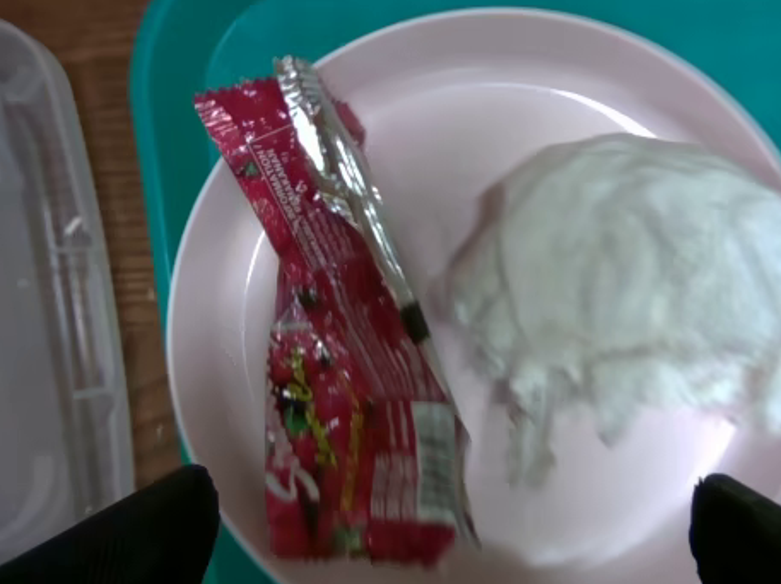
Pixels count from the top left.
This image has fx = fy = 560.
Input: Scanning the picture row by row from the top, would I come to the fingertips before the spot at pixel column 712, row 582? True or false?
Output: True.
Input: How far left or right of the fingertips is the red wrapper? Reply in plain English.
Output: 3.3 cm to the left.
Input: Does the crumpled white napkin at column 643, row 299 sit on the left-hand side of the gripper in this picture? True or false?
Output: False.
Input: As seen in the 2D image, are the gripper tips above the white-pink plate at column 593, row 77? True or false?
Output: False.
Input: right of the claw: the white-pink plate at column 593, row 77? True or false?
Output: True.
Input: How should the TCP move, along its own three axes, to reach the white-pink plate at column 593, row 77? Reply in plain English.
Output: Move the gripper 4.0 cm to the right, 6.0 cm up and 9.7 cm forward.
